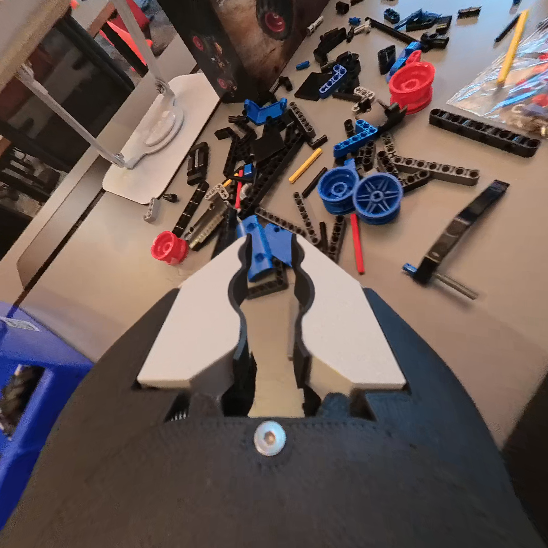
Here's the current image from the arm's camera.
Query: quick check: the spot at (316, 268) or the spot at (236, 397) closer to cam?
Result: The spot at (316, 268).
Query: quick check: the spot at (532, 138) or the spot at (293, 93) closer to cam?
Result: The spot at (532, 138).
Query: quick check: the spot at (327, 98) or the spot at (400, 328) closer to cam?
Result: The spot at (400, 328).
